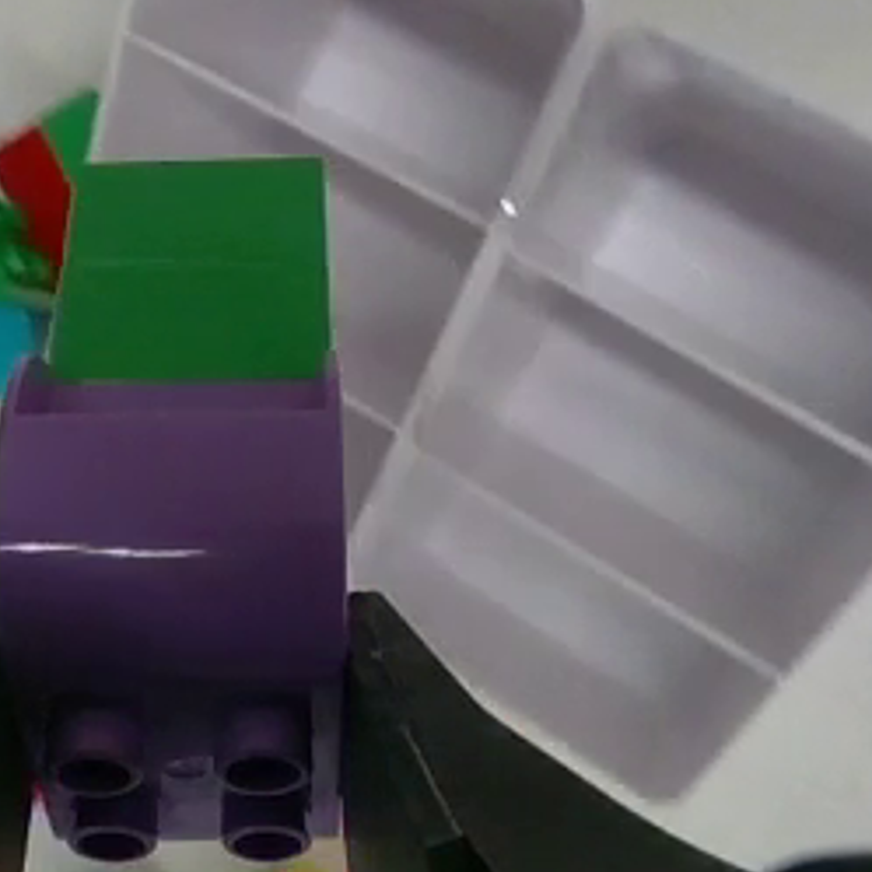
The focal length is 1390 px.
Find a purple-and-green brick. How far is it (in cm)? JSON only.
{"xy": [159, 527], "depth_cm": 12.5}
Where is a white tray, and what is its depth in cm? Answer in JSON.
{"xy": [513, 225], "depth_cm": 27.5}
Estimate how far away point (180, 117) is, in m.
0.341
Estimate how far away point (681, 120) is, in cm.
33.3
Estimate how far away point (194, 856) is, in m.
0.445
